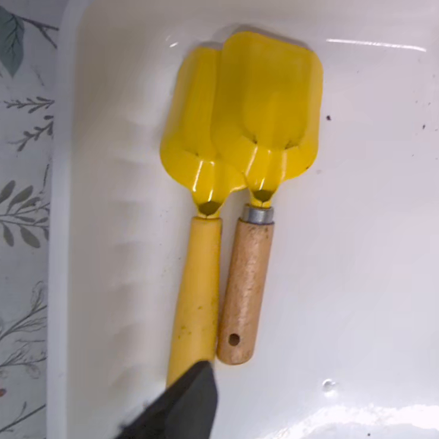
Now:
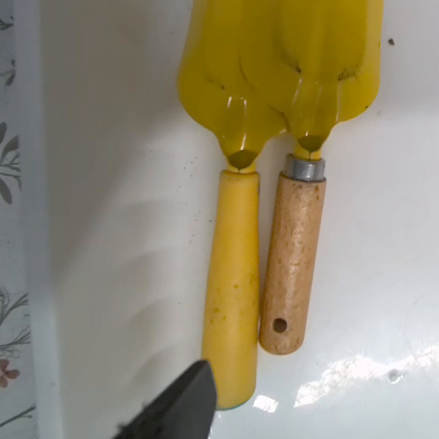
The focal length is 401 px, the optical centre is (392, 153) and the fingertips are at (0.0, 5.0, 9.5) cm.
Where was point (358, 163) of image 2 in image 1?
[301, 210]
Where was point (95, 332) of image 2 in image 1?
[87, 342]
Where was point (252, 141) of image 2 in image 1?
[217, 194]
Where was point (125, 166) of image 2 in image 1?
[116, 214]
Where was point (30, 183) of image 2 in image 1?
[58, 224]
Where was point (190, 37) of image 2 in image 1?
[172, 115]
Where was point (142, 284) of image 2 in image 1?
[121, 310]
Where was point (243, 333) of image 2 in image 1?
[204, 346]
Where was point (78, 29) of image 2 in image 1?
[92, 114]
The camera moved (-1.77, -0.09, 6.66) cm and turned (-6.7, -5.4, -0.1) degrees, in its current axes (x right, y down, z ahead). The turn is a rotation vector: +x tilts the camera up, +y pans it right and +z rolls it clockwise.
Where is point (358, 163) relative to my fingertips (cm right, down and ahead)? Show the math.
In image 1: (301, 210)
Lens distortion: small
Without the rotation = (301, 210) rotated by (6.7, 5.4, 0.1) degrees = (341, 162)
Shift in x = 341 - 358 = -17 px
Pixels from centre = 341 - 392 = -51 px
Depth = (focal length × move right - pixels from centre × move ahead) / shift = (401 × (-1.77) - (-51) × 6.66) / (-17) = (-709.77 - (-339.66)) / (-17) = -370.11 / (-17) = 21.8 cm
Right of the camera = (x - centre x) × depth / focal length = (358 - 392) × 21.8 / 401 = -1.8 cm
Down from the camera = (y - centre y) × depth / focal length = (163 - 153) × 21.8 / 401 = 0.5 cm
From the fingertips = (right, down, depth) - fingertips = (-1.8, 0.5, 21.8) - (0.0, 5.0, 9.5) = (-1.8, -4.5, 12.3) cm
Between the fingers? no
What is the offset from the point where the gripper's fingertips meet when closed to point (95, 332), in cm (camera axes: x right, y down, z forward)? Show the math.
In image 1: (87, 342)
Lens distortion: small
Without the rotation = (87, 342) rotated by (6.7, 5.4, 0.1) degrees = (154, 277)
Shift in x = 154 - 95 = 59 px
Pixels from centre = 154 - 392 = -238 px
Depth = (focal length × move right - pixels from centre × move ahead) / shift = (401 × (-1.77) - (-238) × 6.66) / 59 = (-709.77 - (-1585.08)) / 59 = 875.31 / 59 = 14.8 cm
Right of the camera ≈ -11.0 cm
Down from the camera ≈ 6.3 cm
From the fingertips = (right, down, depth) - fingertips = (-11.0, 6.3, 14.8) - (0.0, 5.0, 9.5) = (-11.0, 1.3, 5.3) cm
Between the fingers? no
